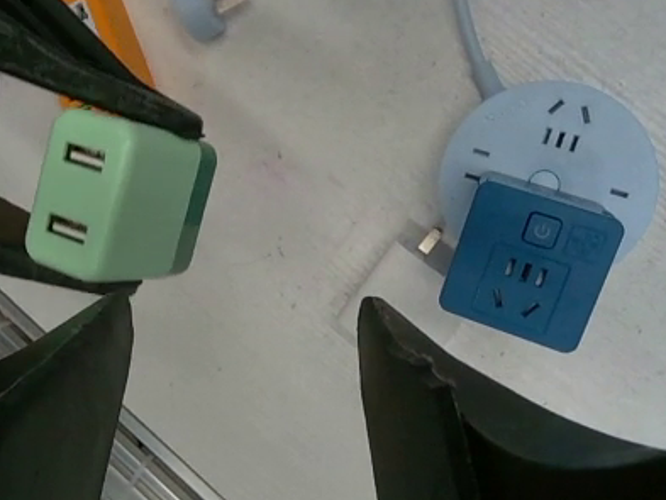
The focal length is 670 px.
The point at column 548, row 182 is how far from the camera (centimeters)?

33 cm or so.

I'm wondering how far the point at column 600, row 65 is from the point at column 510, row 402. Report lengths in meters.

That's roughly 0.30 m.

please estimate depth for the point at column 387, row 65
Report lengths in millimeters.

Roughly 367 mm from the viewpoint.

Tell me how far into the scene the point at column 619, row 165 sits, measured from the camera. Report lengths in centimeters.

It's 32 cm away.

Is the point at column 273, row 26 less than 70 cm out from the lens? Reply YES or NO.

YES

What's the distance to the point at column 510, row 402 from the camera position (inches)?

4 in.

